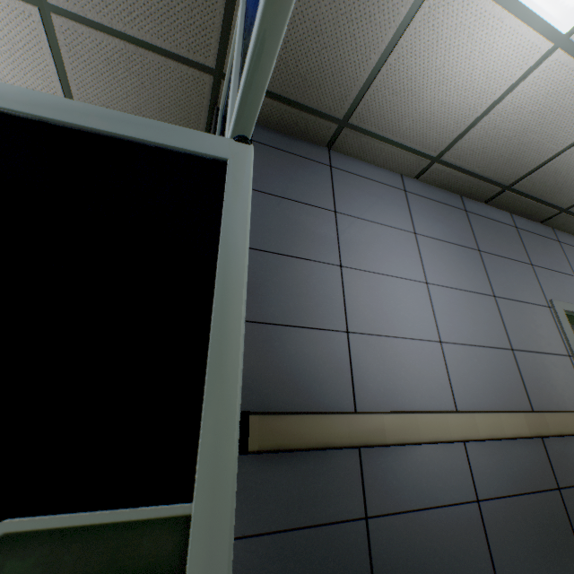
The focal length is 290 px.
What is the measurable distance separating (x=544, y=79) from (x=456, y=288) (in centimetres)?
160

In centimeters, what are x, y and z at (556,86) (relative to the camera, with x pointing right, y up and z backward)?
(196, 146, -209)

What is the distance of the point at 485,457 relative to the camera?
1.89m

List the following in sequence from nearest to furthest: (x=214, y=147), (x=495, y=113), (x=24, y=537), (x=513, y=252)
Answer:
(x=24, y=537) < (x=214, y=147) < (x=495, y=113) < (x=513, y=252)

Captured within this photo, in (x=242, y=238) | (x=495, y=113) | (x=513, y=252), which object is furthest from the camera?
(x=513, y=252)

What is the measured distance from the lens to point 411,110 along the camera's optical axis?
7.36 ft

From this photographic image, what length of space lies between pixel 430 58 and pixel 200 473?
259 cm

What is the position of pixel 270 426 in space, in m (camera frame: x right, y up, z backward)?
(-0.08, -0.69, -1.41)

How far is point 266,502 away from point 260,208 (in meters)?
1.69

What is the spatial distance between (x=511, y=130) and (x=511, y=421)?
2.32m

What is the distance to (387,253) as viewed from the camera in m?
2.31

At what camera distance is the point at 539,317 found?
9.10 feet

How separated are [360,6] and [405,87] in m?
0.63

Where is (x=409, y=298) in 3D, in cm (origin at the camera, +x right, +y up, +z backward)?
(94, -9, -221)

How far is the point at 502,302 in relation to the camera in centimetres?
264

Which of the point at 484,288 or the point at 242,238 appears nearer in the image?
the point at 242,238

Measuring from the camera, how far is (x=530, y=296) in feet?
9.37

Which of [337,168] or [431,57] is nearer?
[431,57]

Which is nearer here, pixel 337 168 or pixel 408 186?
pixel 337 168

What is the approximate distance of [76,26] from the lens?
1740 millimetres

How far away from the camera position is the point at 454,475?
5.75 feet

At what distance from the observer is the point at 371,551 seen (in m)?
1.42

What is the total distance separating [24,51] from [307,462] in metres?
3.04
